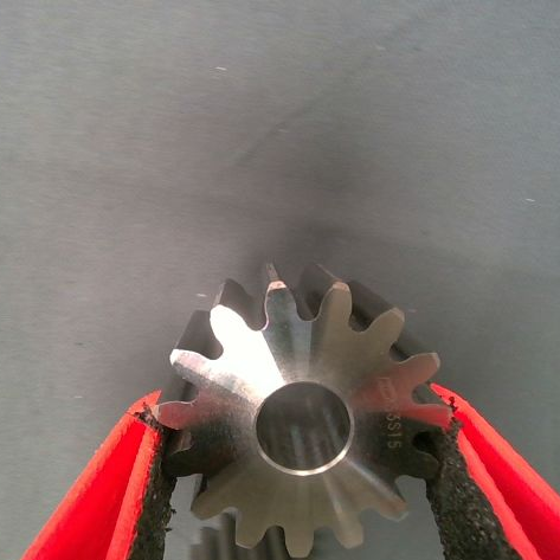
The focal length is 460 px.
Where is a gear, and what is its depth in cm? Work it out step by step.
Location: (293, 458)
Edges: (181, 340), (397, 475)
Size in the image = √((397 − 181)² + (475 − 340)²) = 255 px
Physical size ≈ 4.4 cm
Distance from the camera = focal length × physical size ÷ size in the image = 460 × 4.4 ÷ 255 = 7.9 cm
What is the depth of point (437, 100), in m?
0.127
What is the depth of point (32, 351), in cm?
13.3
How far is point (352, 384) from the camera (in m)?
0.074
